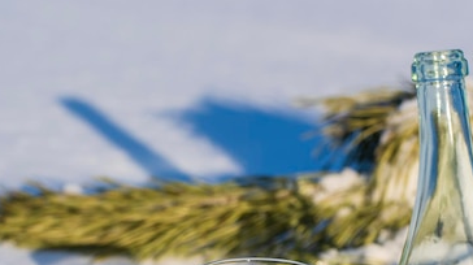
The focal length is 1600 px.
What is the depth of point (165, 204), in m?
1.230
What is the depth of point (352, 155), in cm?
123.3
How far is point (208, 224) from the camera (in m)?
1.206
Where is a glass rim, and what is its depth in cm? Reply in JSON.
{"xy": [261, 260], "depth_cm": 93.2}
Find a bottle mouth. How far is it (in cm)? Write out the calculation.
Location: (439, 66)
Edge pixels: (412, 69), (467, 64)
Apparent size = √((467 - 412)² + (69 - 64)²) = 55 px
True size ≈ 3.1 cm
Depth = focal length · true size / apparent size = 1600 · 3.1 / 55 = 90.2 cm
